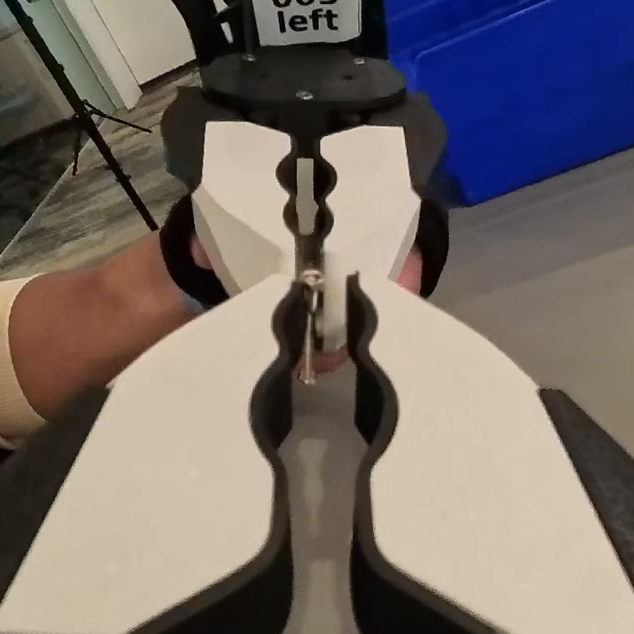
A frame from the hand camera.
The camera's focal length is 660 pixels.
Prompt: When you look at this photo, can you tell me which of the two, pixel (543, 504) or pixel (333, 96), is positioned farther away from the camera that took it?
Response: Pixel (333, 96).

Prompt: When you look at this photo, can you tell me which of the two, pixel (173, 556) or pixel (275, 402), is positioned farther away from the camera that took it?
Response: Pixel (275, 402).

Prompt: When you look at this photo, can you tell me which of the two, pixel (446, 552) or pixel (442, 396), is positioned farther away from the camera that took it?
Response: Pixel (442, 396).

